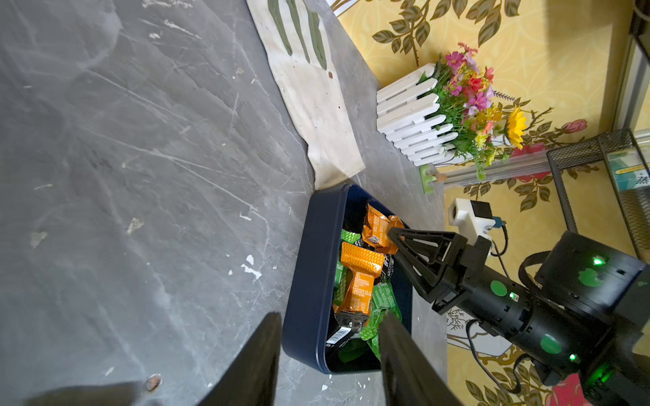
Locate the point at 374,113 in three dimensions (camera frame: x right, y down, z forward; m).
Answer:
(0.101, -0.164, 0.474)

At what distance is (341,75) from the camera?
39.7 centimetres

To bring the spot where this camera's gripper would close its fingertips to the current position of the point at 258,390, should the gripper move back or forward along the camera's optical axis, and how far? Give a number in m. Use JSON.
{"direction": "back", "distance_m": 0.020}

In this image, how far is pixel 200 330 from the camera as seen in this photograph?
0.184m

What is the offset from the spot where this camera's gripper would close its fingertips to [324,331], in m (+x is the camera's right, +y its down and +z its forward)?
(-0.002, 0.062, 0.108)

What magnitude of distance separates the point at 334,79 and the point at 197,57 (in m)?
0.211

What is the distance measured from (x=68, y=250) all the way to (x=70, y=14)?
0.151 m

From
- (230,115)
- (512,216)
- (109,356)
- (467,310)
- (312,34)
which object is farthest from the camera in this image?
(512,216)

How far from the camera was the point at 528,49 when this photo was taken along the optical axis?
1.436ft

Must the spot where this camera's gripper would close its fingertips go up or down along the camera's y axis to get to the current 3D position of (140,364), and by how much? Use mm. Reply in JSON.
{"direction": "down", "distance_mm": 57}

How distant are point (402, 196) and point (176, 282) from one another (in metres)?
0.443

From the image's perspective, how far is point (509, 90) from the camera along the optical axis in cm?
51.3

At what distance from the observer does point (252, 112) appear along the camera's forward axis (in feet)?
0.826

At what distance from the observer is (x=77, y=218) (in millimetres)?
144

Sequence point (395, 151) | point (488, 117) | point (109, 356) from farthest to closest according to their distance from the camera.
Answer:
point (395, 151)
point (488, 117)
point (109, 356)

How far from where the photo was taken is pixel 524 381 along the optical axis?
0.513 meters

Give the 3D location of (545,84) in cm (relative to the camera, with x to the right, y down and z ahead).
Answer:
(47.0, -22.7, 48.5)

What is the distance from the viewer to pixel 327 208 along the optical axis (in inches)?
10.30

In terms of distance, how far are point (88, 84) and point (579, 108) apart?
0.837m

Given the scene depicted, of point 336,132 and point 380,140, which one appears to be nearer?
point 336,132

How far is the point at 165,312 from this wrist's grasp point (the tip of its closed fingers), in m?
0.145

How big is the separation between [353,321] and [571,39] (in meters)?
0.599

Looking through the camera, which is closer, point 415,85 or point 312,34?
point 312,34

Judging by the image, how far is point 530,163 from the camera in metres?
0.652

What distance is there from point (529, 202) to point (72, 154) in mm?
893

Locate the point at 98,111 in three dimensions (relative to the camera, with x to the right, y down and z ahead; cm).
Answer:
(-16.0, -5.6, 15.8)

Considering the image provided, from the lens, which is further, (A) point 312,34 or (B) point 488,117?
(B) point 488,117
